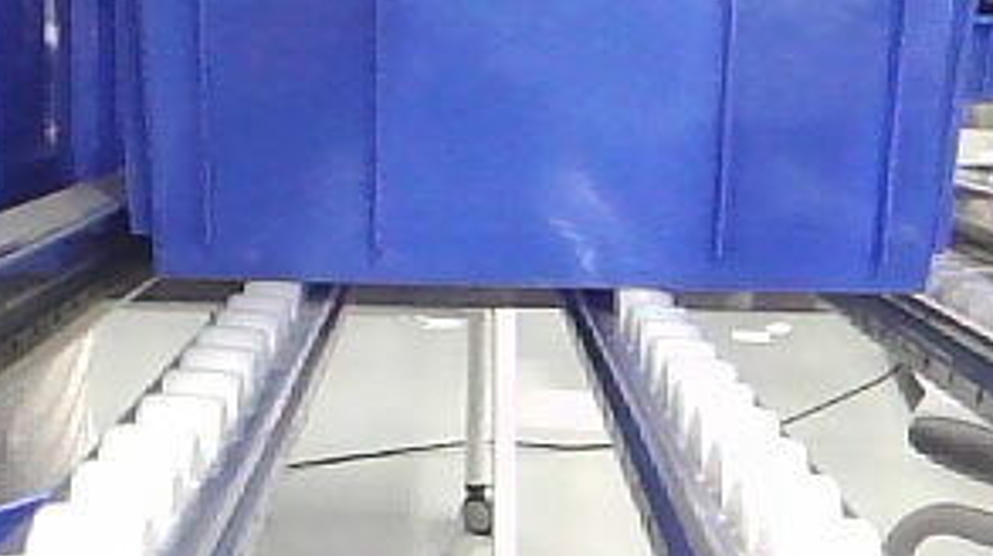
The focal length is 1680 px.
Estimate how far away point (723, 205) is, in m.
0.704
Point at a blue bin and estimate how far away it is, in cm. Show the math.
Position in the image: (479, 49)
Edge pixels: (130, 43), (956, 71)
Span in pixels = √((956 - 130)² + (71 - 43)²) = 826 px
Real span ≈ 33.6 cm
Distance = focal length · real span / span in pixels = 1680 · 33.6 / 826 = 68.3 cm
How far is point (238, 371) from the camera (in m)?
0.547
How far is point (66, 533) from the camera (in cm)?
35.9
